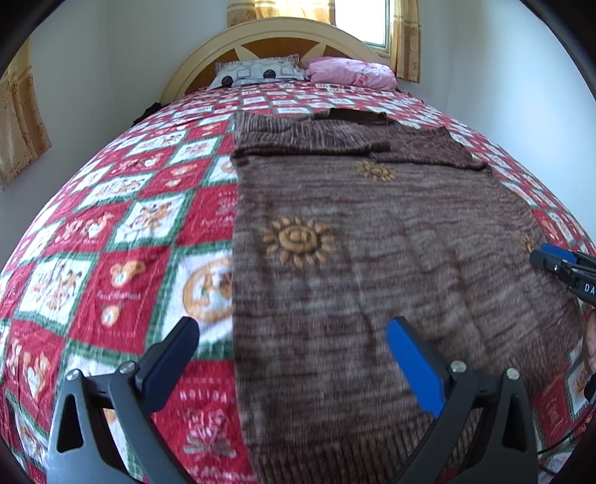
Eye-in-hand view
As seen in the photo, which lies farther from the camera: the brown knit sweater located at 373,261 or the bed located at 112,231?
the bed

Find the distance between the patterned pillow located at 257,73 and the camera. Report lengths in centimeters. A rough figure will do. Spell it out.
one hundred nine centimetres

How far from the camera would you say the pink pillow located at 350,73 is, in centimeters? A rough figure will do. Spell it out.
one hundred three centimetres

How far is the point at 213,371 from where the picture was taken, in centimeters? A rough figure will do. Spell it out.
eleven centimetres

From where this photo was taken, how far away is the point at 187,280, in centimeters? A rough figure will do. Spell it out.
fifteen centimetres

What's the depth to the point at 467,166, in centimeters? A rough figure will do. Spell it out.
twenty-seven centimetres

